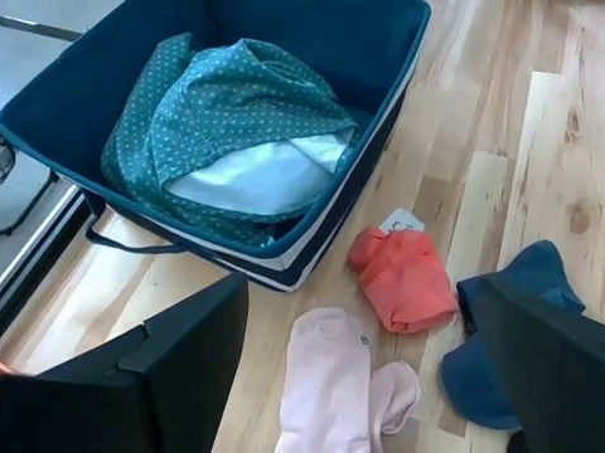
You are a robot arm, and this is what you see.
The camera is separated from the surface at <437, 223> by 40 centimetres.
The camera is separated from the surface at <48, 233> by 43 centimetres.
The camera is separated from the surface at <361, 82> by 46 centimetres.
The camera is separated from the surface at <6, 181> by 175 centimetres.
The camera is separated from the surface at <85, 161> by 41 centimetres.
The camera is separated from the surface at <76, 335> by 38 centimetres.
